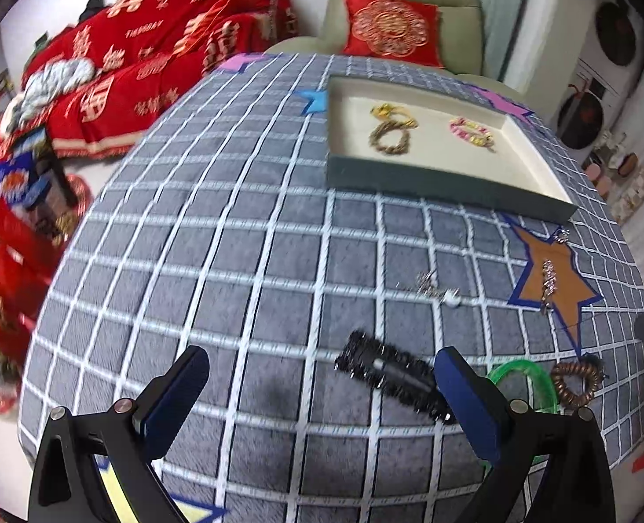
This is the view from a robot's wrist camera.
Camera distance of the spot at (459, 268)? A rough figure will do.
7in

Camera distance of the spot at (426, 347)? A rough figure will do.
6in

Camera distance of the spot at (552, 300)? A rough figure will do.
7in

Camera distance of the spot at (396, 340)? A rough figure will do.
6in

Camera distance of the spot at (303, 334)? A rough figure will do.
6in

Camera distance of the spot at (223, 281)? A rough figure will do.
7in

